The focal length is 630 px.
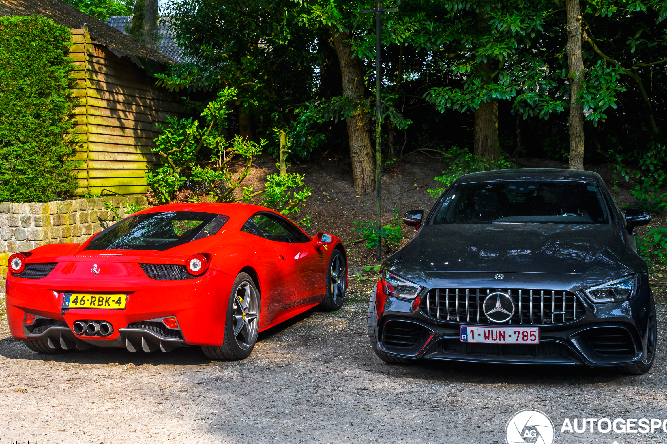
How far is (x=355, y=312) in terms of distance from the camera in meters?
7.19

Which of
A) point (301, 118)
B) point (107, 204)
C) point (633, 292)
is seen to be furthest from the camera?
point (301, 118)

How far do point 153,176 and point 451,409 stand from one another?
10192 millimetres

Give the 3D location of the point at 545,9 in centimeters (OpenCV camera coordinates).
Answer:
(374, -374, 1108)

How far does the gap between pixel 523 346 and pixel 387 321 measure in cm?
94

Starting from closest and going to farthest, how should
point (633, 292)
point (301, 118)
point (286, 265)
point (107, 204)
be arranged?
point (633, 292), point (286, 265), point (107, 204), point (301, 118)

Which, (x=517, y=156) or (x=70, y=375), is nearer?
(x=70, y=375)

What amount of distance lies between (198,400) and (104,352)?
1.77m

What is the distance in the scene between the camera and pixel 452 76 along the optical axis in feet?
43.7

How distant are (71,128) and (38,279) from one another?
20.6 feet

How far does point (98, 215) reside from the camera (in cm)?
1071

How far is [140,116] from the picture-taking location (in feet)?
43.1

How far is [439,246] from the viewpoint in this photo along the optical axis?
493 cm

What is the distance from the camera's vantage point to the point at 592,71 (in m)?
10.3

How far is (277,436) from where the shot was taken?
11.5ft

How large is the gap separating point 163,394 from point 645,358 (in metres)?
3.26

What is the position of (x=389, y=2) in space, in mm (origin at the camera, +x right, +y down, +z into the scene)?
(1003, -3949, 11284)

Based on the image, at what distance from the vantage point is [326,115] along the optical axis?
41.7 ft

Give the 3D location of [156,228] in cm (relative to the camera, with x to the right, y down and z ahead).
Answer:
(-160, 6, 565)

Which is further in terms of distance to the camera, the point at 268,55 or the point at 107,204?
the point at 268,55

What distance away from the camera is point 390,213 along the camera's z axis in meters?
12.2

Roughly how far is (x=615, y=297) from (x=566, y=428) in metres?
1.03
